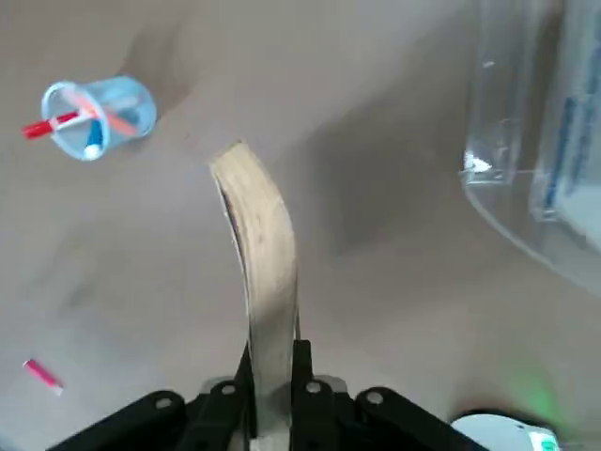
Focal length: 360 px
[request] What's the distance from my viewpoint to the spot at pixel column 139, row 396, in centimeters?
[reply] Estimated at 91.0 centimeters.
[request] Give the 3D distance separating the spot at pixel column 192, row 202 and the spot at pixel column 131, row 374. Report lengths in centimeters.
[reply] 55.2 centimeters
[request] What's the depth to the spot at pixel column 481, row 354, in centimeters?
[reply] About 53.8 centimeters.
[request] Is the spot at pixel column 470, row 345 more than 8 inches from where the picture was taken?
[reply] Yes.
